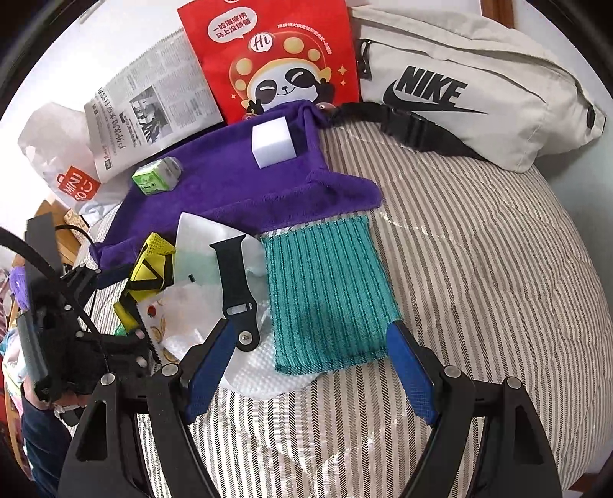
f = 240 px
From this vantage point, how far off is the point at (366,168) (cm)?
25.4 centimetres
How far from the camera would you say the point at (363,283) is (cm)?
16.0 centimetres
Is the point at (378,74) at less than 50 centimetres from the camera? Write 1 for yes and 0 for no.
1
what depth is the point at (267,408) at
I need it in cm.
14.5 centimetres
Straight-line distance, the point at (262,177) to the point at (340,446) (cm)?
28.6 centimetres
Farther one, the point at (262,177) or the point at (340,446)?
the point at (262,177)
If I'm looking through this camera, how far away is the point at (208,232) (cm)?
19.7 centimetres
